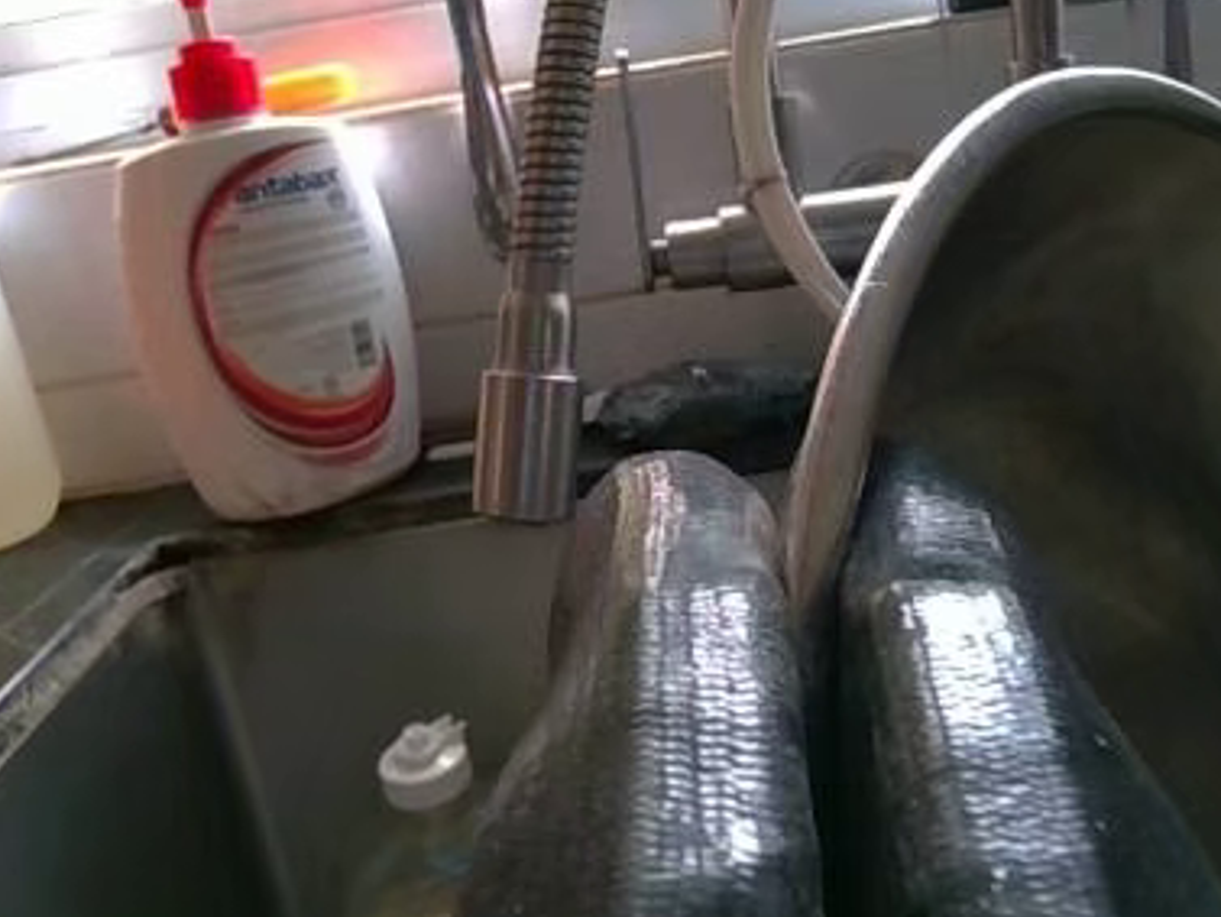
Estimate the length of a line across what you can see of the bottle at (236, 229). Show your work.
Physical size ≈ 8.6 cm
Opposite edges: (124, 258), (375, 195)
Size in pixels = √((375 − 124)² + (258 − 195)²) = 259 px
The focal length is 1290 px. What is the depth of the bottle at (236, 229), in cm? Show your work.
Depth = focal length × physical size ÷ size in pixels = 1290 × 8.6 ÷ 259 = 42.8 cm
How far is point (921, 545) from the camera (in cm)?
8.1
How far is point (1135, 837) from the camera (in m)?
0.061
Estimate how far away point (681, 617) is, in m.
0.072
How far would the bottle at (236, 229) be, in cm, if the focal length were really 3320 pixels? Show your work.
Depth = focal length × physical size ÷ size in pixels = 3320 × 8.6 ÷ 259 = 110.2 cm
